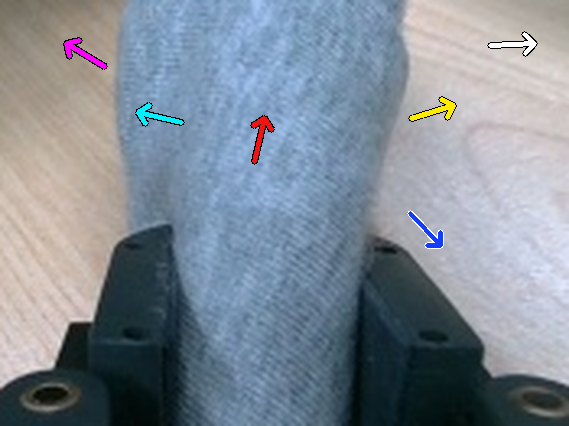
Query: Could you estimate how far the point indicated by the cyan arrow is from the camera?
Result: approximately 97 mm
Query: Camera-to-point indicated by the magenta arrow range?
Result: approximately 176 mm
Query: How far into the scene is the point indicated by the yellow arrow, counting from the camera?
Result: approximately 144 mm
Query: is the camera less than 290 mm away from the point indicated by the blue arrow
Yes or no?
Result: yes
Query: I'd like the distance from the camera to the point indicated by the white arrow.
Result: approximately 148 mm
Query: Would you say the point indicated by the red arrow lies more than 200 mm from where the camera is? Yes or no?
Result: no
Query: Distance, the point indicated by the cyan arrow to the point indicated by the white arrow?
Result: approximately 88 mm
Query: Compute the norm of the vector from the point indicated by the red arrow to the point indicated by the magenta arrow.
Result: approximately 112 mm
